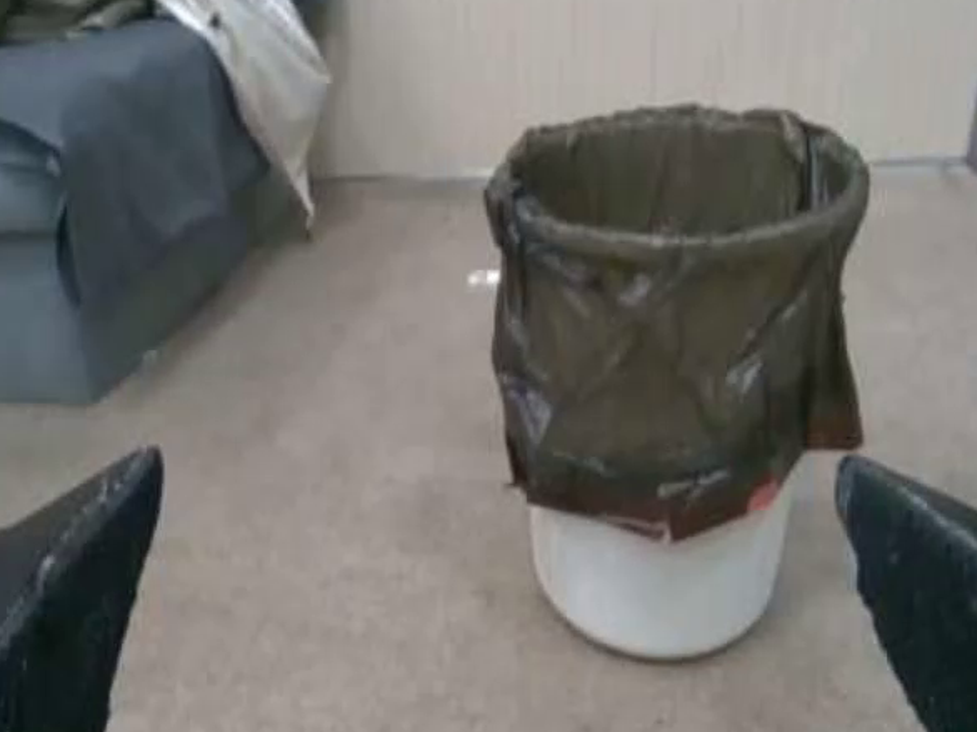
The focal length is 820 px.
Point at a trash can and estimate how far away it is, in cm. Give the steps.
Pixel: (692, 451)
Opposite edges: (499, 382), (854, 382)
Size in pixels = 854 - 499 = 355 px
True size ~ 23.9 cm
Depth = focal length * true size / size in pixels = 820 * 23.9 / 355 = 55.2 cm
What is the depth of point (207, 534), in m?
0.748
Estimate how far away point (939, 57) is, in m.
1.324
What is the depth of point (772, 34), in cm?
135.3
